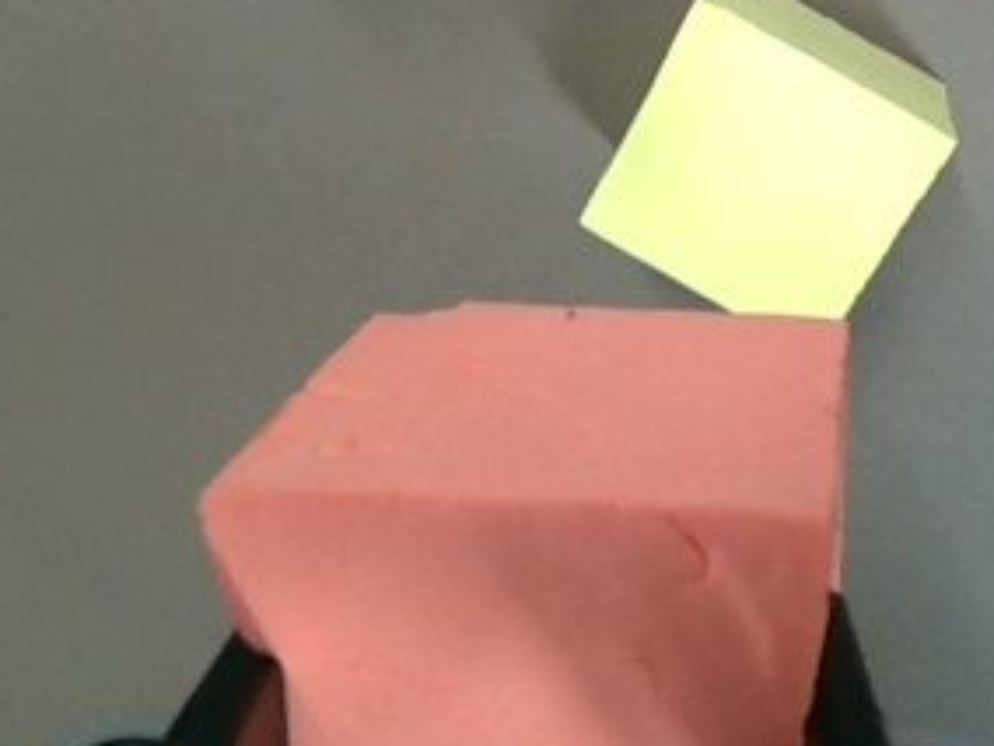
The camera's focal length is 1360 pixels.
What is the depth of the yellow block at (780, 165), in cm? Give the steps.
True span: about 6.2 cm
Endpoints: (649, 92), (897, 230)
Span in the image = sqrt((897 - 649)^2 + (230 - 92)^2) = 284 px
Distance = focal length * true span / span in the image = 1360 * 6.2 / 284 = 29.7 cm
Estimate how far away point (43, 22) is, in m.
0.381
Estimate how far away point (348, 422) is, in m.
0.145
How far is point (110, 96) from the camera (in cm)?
38.4
